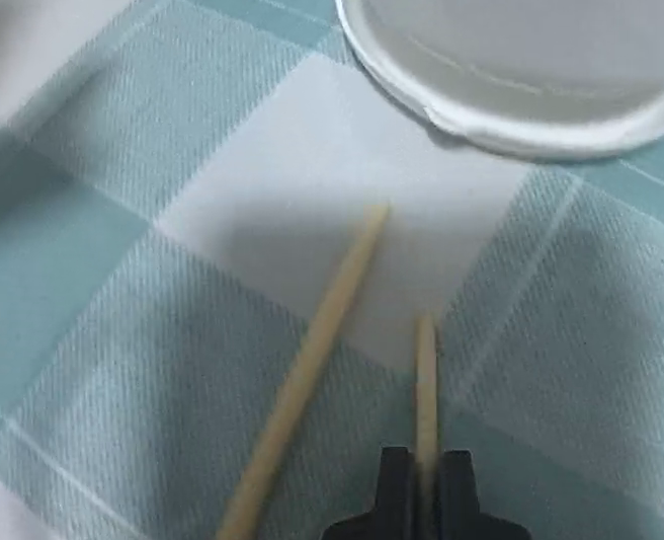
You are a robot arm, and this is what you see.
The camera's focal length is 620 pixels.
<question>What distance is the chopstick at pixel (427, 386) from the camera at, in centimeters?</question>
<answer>It's roughly 13.2 cm from the lens.</answer>
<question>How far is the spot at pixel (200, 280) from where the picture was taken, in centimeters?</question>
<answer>The camera is 14.8 cm from the spot at pixel (200, 280).</answer>
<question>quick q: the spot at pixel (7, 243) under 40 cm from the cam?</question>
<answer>Yes</answer>
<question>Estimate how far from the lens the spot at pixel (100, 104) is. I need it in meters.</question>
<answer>Its depth is about 0.176 m.</answer>
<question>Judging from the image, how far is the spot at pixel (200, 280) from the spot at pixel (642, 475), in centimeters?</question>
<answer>About 11.2 cm apart.</answer>
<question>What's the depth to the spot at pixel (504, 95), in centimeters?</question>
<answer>14.4 cm or so.</answer>
